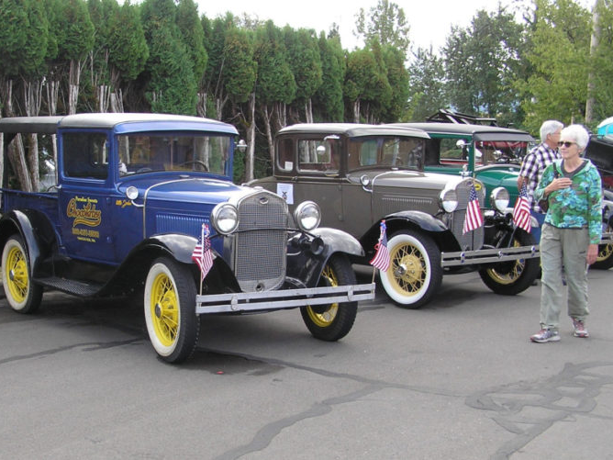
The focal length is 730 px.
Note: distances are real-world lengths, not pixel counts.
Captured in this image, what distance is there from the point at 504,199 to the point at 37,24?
6256 millimetres

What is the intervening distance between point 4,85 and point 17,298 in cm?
353

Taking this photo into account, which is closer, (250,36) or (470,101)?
(250,36)

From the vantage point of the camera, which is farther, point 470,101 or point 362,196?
point 470,101

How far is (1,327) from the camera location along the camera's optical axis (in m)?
6.77

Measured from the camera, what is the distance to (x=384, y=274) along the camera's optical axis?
8.03 m

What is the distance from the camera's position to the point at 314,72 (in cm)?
1488

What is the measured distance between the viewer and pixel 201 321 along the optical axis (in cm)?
710

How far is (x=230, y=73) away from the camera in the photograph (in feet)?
43.9

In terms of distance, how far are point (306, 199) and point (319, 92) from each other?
6980 mm

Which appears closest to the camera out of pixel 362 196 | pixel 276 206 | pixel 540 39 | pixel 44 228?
pixel 276 206

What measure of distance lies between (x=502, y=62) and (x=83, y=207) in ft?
127

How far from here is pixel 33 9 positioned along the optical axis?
366 inches

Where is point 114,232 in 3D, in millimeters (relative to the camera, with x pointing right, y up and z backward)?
(-1770, -25, -6728)

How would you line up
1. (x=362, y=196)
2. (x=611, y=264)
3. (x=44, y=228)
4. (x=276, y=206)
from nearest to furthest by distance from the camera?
(x=276, y=206) < (x=44, y=228) < (x=362, y=196) < (x=611, y=264)

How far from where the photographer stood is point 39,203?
24.8 feet

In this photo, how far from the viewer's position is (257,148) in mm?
14996

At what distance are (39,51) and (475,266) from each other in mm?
6087

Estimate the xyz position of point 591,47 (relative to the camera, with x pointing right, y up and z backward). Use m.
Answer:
(8.16, 5.23, -21.09)

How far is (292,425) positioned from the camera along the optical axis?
427 centimetres

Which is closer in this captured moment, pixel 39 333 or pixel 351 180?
pixel 39 333

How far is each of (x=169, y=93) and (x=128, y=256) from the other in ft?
21.0

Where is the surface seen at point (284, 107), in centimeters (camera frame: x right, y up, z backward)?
(-46, 247, -1483)
